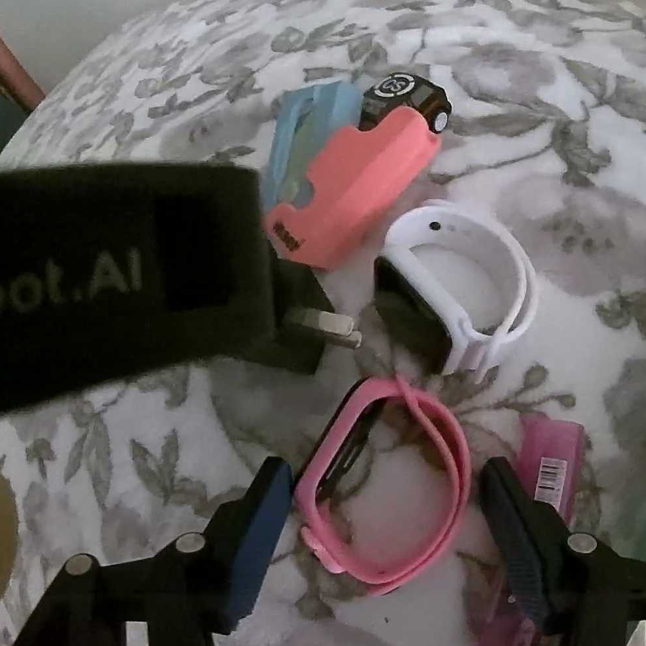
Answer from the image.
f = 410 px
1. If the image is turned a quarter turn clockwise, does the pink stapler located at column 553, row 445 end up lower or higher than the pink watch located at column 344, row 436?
lower
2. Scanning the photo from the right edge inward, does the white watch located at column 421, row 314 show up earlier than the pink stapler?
no
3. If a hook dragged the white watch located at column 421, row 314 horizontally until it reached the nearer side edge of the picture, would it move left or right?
right
